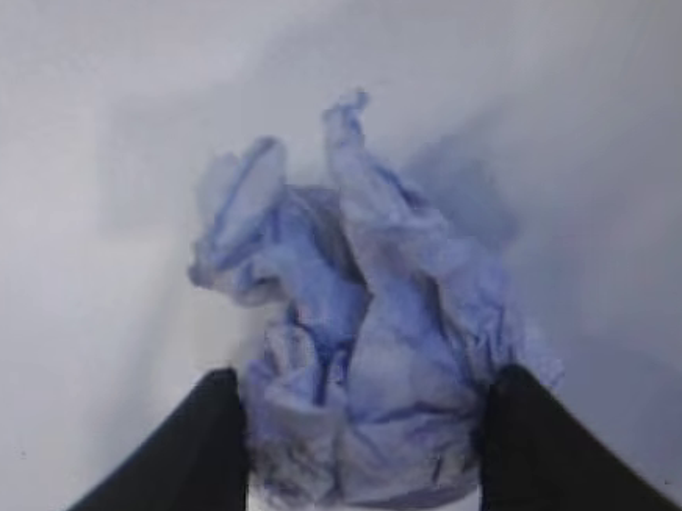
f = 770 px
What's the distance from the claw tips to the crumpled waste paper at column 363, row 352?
About 1.3 centimetres.
